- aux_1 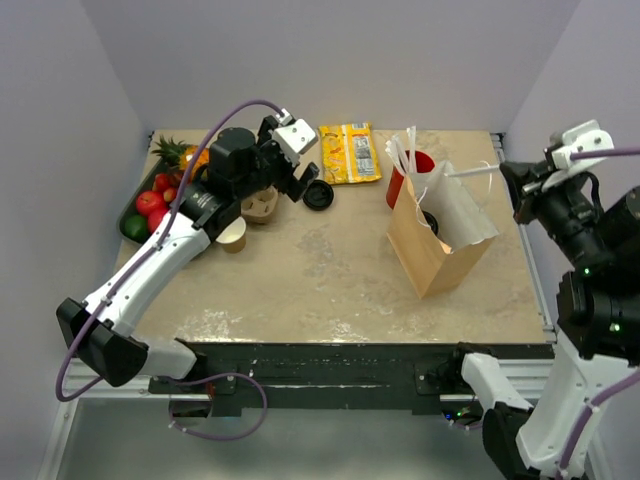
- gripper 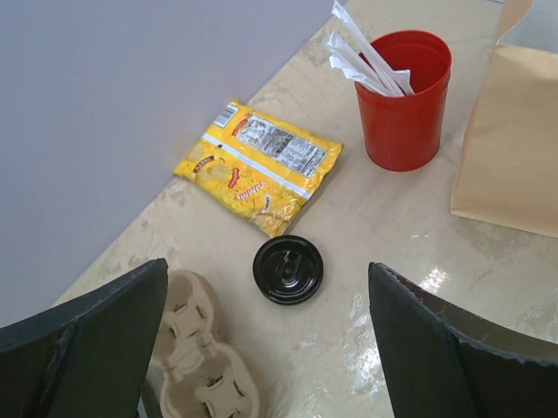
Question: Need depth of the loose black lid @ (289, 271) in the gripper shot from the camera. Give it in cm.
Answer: 48.4 centimetres

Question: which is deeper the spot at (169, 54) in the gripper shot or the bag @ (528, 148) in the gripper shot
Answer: The spot at (169, 54) in the gripper shot

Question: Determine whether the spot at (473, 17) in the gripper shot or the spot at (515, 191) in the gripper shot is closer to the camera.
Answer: The spot at (515, 191) in the gripper shot

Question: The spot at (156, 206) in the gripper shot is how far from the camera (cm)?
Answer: 62.7 centimetres

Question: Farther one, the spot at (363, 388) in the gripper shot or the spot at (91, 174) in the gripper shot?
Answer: The spot at (91, 174) in the gripper shot

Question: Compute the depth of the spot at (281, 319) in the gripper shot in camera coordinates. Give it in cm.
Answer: 48.2 centimetres

